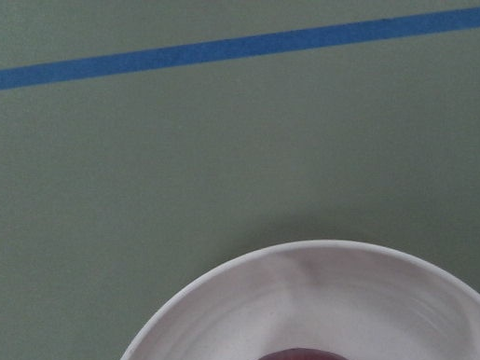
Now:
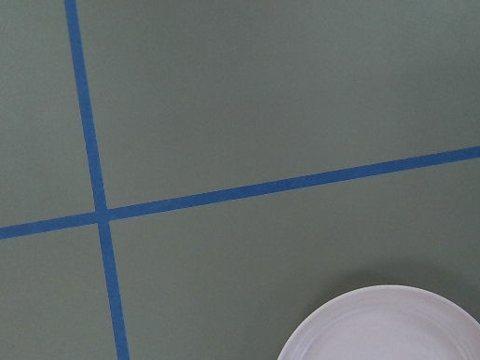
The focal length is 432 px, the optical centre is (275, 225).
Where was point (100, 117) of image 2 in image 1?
out of view
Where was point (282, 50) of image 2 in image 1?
out of view
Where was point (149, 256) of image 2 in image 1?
out of view
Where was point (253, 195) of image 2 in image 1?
[114, 69]
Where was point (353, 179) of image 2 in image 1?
[304, 47]
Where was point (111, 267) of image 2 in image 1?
out of view
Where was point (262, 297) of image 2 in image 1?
[118, 260]
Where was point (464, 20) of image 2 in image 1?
out of view
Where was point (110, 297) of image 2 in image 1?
out of view
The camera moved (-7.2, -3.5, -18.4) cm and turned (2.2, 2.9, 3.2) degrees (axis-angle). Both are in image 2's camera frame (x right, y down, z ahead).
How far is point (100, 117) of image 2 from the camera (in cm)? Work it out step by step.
Same point in image 1: out of view, so can't triangulate
Depth by eye ≈ 39.1 cm
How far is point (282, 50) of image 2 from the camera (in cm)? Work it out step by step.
Same point in image 1: out of view, so can't triangulate
Depth by eye ≈ 39.5 cm
